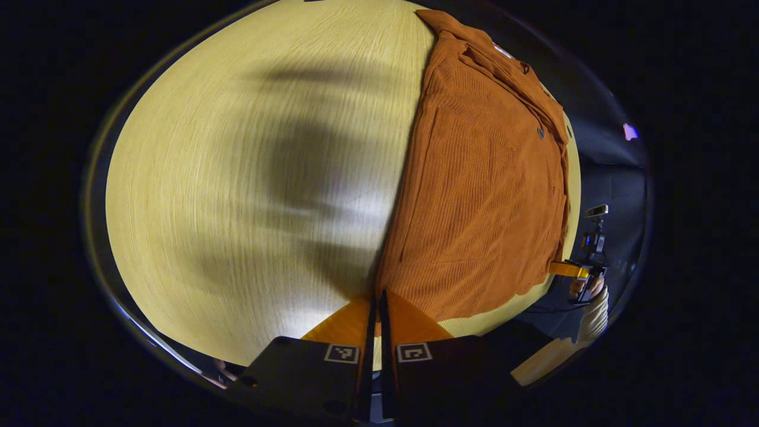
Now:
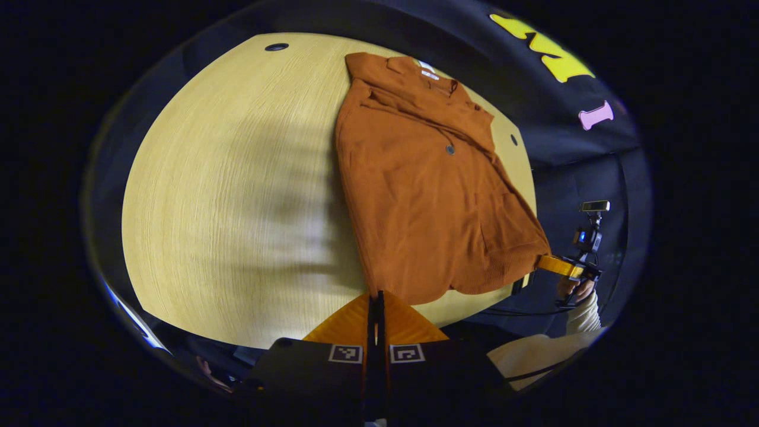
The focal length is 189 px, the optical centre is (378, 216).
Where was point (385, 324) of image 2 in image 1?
on the gripper
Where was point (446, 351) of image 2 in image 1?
on the gripper
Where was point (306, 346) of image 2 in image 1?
on the gripper
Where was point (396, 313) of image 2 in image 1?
on the gripper
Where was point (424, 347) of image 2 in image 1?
on the gripper
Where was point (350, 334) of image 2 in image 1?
on the gripper
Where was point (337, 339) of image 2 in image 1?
on the gripper
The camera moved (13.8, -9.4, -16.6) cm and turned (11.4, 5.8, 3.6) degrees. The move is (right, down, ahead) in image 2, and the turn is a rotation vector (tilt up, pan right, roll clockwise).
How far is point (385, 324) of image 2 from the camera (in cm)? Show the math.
In image 1: it moves with the camera, so can't triangulate
Depth ≈ 9.4 cm
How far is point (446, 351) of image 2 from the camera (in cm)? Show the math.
In image 1: it moves with the camera, so can't triangulate
Depth ≈ 6.1 cm
